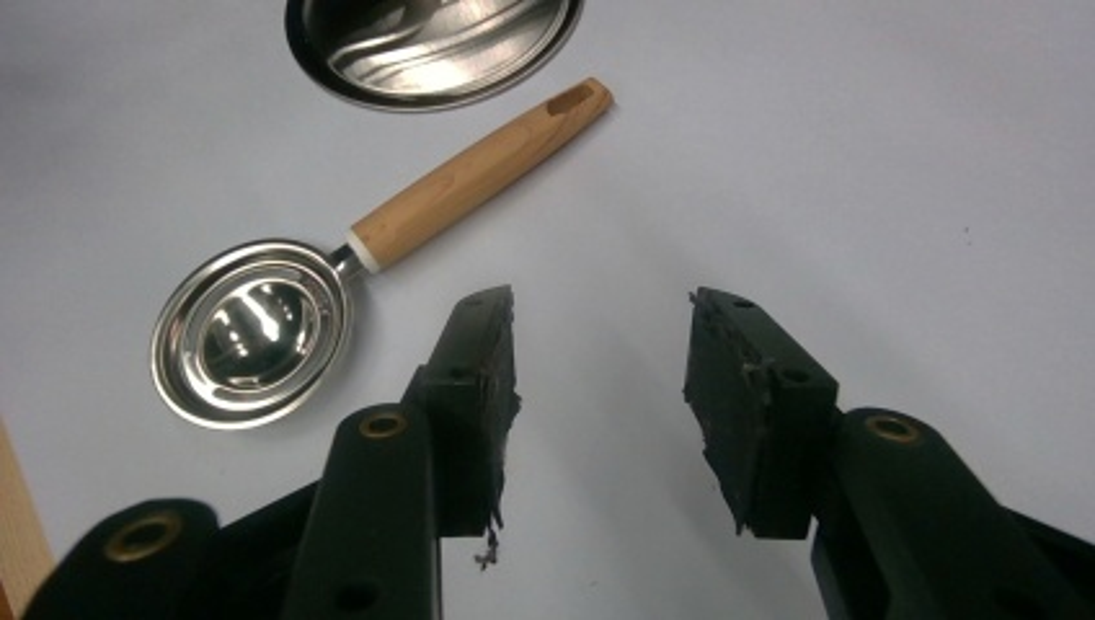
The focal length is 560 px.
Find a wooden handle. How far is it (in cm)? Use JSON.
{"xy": [427, 207], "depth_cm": 20.9}
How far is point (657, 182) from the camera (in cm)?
22.7
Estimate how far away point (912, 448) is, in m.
0.067
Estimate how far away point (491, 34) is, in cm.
25.9
